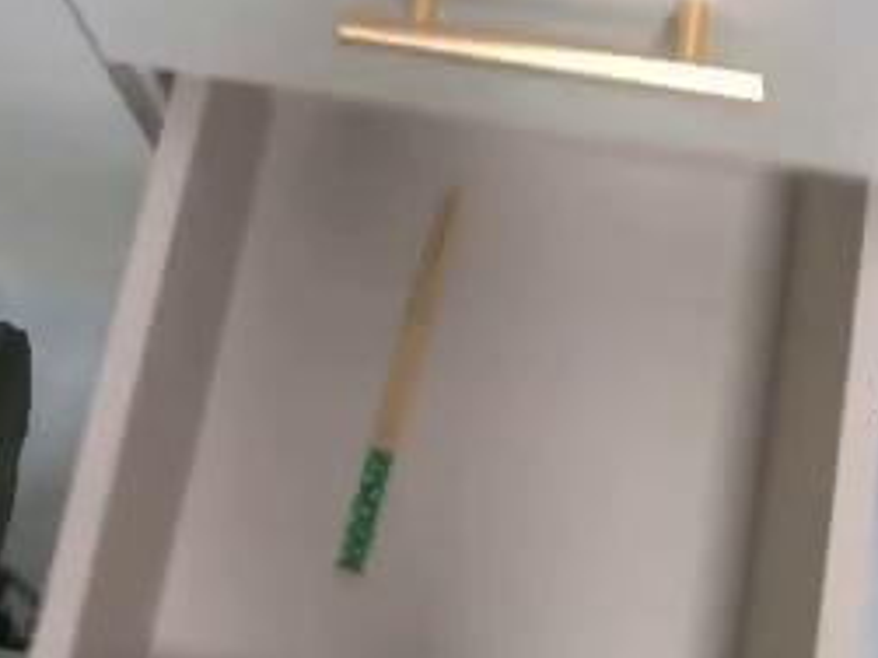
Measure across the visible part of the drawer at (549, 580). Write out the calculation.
Physical size ≈ 36.8 cm
Endpoints: (70, 503), (857, 630)
Apparent size = √((857 - 70)² + (630 - 503)²) = 797 px
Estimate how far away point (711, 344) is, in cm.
67.7
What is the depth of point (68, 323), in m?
1.050
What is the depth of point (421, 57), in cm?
43.4
